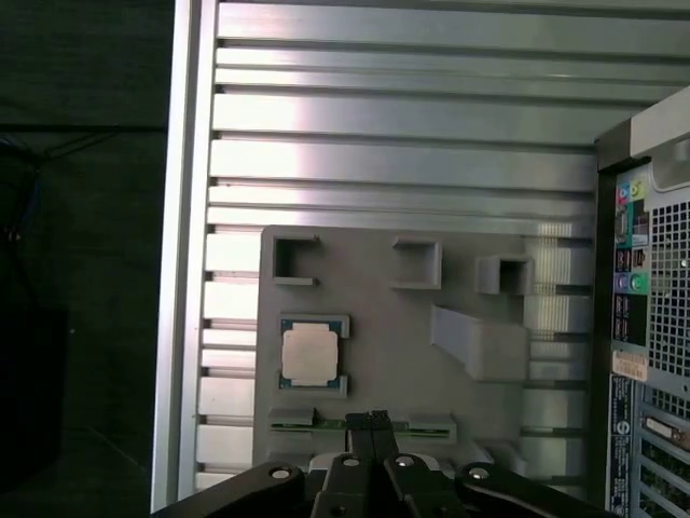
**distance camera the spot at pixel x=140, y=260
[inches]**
47.5 inches

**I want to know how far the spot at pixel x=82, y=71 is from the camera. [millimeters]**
1232 millimeters

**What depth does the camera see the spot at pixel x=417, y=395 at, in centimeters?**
34.8 centimeters

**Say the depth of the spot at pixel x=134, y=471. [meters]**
1.182 meters

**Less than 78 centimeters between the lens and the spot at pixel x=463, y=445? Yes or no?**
Yes

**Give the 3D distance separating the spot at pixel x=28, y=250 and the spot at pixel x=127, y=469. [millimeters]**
681 millimeters

